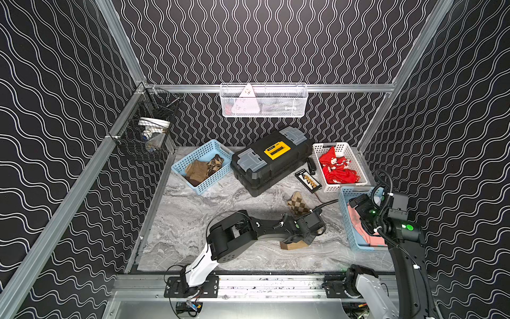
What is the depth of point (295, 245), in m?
0.854
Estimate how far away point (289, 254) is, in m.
0.840
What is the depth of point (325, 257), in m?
0.833
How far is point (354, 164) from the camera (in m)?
1.078
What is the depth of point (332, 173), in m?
0.992
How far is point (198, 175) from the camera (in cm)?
99.9
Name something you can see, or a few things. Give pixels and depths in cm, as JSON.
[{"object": "tan argyle sock", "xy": [216, 163], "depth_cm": 106.0}, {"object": "brown sock", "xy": [195, 172], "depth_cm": 100.5}, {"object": "red santa sock", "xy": [329, 164], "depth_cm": 103.4}, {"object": "red white striped sock", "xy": [337, 175], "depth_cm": 100.1}, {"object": "black stapler", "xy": [311, 165], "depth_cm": 110.2}, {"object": "black board yellow connectors", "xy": [304, 176], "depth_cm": 106.4}]
